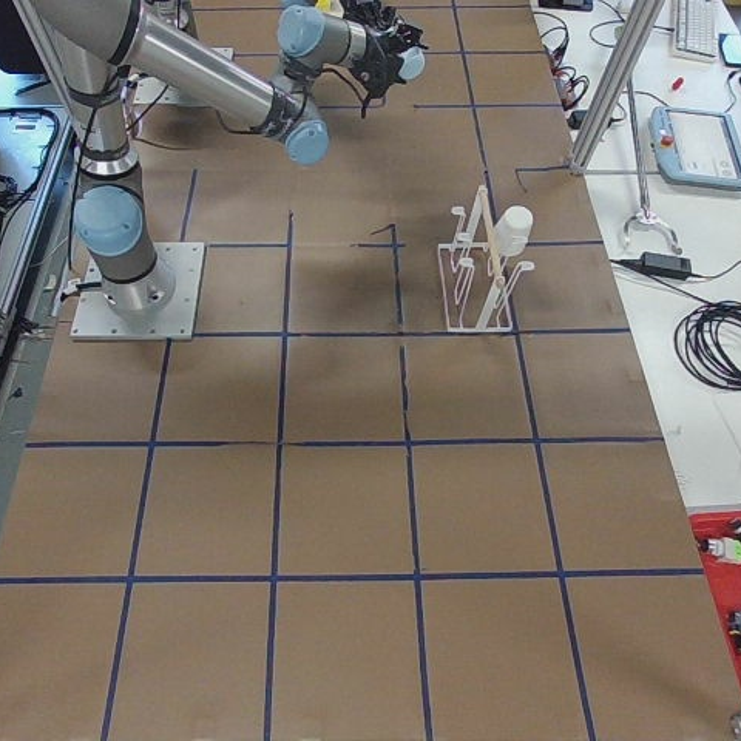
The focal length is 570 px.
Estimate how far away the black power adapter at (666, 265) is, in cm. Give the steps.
Endpoints: (642, 261), (690, 269)
Real size ≈ 11.3 cm
Apparent size = sqrt((690 - 642)^2 + (269 - 261)^2) = 49 px
Depth = focal length * real size / apparent size = 570 * 11.3 / 49 = 131.4 cm
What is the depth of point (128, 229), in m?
1.032
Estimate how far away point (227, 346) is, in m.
1.169
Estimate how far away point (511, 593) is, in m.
0.929
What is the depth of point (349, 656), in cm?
88.7
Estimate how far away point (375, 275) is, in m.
1.258
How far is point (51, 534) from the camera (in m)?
0.982
